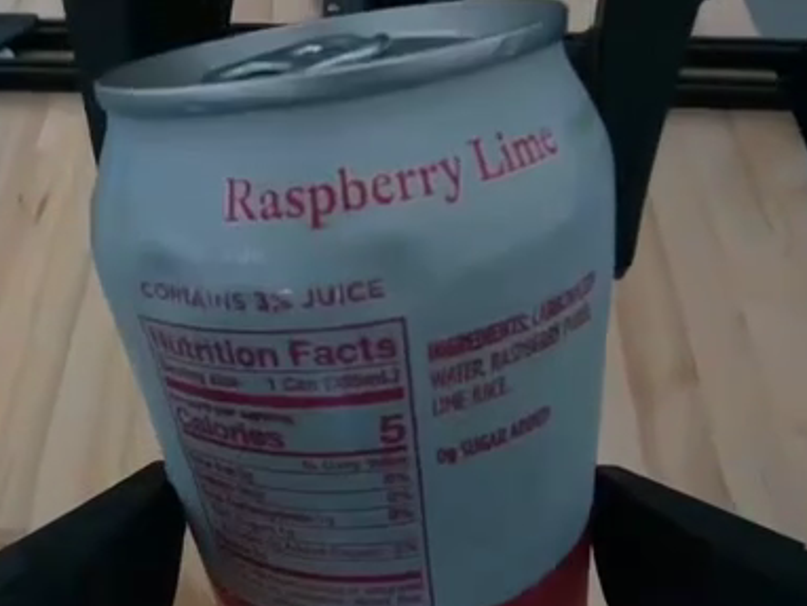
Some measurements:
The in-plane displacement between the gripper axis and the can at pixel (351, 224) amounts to 0.9 centimetres left and 4.8 centimetres up.
